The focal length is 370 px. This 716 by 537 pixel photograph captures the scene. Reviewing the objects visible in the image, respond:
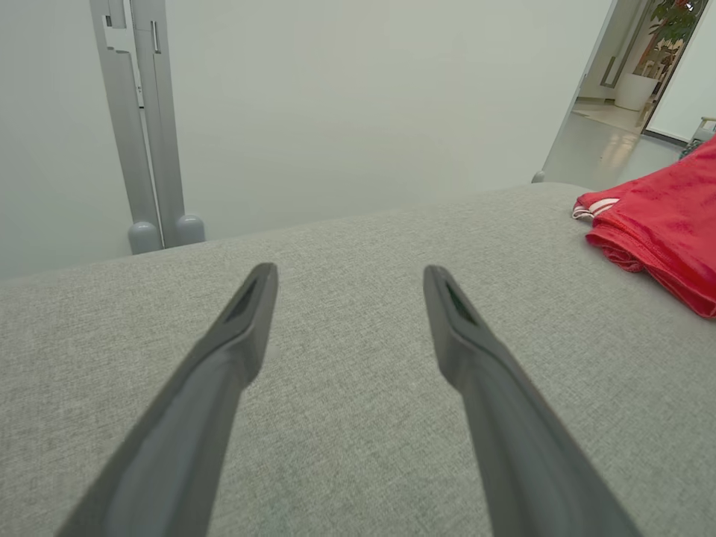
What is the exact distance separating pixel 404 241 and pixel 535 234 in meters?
0.154

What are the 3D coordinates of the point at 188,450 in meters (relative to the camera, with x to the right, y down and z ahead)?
(-0.028, 0.031, 0.060)

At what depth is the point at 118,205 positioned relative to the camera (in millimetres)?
493

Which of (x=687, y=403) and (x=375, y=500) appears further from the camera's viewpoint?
(x=687, y=403)

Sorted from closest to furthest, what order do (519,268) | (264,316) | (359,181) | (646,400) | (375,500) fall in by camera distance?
1. (264,316)
2. (375,500)
3. (646,400)
4. (519,268)
5. (359,181)

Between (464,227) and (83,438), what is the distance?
34.7 centimetres

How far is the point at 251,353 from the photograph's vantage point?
3.23 inches

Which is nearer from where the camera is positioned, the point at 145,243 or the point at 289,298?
the point at 289,298

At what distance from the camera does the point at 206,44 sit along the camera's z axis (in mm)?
449

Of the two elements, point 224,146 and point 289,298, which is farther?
point 224,146

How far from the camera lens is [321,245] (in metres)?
0.313

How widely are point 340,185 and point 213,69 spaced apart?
0.296 m

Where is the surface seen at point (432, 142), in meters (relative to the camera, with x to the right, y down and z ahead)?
(0.155, -0.266, 0.765)

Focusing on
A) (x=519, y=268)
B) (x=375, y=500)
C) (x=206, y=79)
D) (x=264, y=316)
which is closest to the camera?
(x=264, y=316)

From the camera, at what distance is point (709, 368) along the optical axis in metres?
0.250

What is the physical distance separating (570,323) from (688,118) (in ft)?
14.035

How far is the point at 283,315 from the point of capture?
0.226m

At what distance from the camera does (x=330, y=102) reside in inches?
23.13

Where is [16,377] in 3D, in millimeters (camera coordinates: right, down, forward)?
(-163, 52, 162)

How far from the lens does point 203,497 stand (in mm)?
62

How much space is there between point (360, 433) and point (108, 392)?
4.66 inches

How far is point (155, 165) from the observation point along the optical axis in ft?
1.625

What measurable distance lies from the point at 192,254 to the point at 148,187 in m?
0.302
